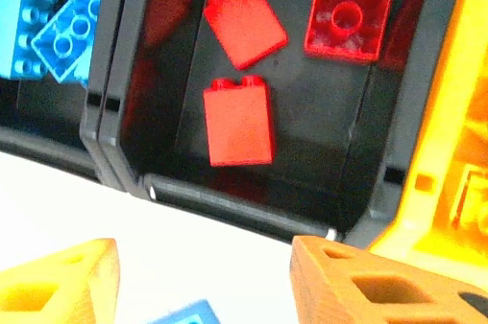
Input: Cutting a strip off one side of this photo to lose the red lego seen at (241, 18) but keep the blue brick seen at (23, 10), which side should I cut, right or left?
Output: right
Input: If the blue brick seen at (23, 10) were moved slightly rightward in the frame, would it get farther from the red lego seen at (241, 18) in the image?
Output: no
